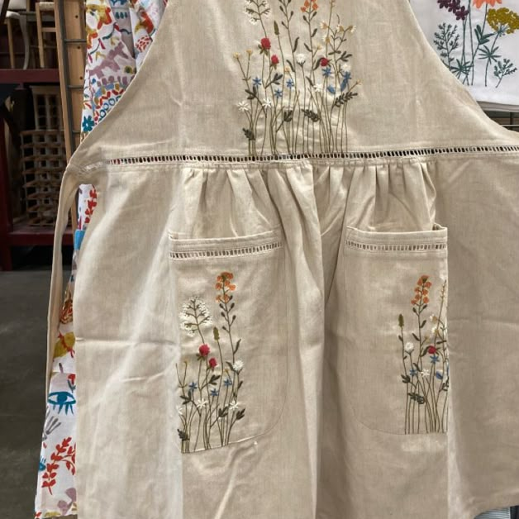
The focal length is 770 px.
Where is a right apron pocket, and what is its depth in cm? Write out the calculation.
Location: (228, 338)
Endpoints: (225, 445), (231, 237)
Span in pixels = √((231 - 225)² + (445 - 237)²) = 208 px
Actual span ≈ 22.9 cm
Depth = focal length × actual span / span in pixels = 770 × 22.9 / 208 = 84.8 cm
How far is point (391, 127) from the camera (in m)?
0.885
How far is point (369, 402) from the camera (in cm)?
88.1
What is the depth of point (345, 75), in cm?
88.6
